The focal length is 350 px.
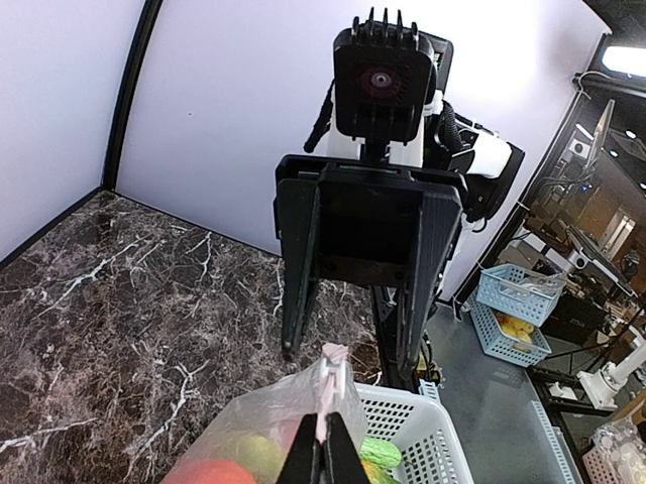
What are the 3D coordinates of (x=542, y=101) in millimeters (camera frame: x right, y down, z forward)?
(548, -341, 659)

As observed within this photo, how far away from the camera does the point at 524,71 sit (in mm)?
631

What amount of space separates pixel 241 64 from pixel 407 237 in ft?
2.154

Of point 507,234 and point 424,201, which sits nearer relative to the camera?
point 424,201

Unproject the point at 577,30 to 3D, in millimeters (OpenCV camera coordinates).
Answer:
(643, -519, 560)

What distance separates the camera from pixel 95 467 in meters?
0.279

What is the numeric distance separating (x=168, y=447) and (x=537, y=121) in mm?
963

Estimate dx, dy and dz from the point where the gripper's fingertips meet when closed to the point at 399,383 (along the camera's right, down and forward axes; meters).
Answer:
(0.157, 0.211, 0.512)

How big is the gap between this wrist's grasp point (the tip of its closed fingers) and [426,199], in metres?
0.109

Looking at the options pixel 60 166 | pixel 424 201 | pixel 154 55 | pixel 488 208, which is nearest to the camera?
pixel 424 201

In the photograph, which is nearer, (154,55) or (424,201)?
(424,201)

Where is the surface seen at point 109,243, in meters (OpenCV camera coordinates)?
(-0.400, 0.000, 0.596)

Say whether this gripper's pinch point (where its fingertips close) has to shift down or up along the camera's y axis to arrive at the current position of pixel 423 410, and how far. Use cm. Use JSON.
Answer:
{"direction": "down", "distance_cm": 18.7}

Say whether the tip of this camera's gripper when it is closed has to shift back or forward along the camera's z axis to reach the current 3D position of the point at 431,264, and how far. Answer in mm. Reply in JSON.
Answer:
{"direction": "forward", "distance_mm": 46}

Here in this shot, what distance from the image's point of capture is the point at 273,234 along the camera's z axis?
0.856 meters

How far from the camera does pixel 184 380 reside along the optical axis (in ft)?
1.444

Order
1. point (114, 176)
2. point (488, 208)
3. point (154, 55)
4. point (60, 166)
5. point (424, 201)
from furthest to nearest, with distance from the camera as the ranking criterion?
point (114, 176), point (154, 55), point (60, 166), point (488, 208), point (424, 201)

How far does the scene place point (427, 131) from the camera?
9.89 inches

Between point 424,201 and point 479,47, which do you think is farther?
point 479,47

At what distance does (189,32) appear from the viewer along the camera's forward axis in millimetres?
637

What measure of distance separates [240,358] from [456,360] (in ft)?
1.683

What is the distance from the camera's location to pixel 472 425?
0.576 m

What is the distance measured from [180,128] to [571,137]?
965 mm

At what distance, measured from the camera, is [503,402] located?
664 mm

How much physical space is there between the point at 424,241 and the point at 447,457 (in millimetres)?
397

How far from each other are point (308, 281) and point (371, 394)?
344 millimetres

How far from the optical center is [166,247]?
0.664 metres
